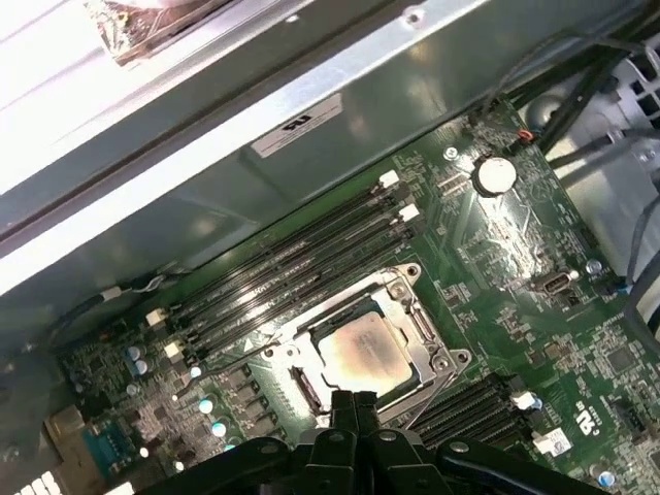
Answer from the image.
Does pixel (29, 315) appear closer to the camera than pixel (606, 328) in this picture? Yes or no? yes
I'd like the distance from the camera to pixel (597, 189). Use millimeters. Looking through the camera, pixel (597, 189) is about 238 millimetres away.
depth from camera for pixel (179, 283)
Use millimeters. The z-distance from the camera to pixel (179, 283) is 238 millimetres.
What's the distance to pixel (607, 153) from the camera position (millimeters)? The picture puts pixel (607, 153) at a depth of 239 millimetres.
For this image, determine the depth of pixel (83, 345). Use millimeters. Looking through the camera, pixel (83, 345) is about 242 millimetres away.
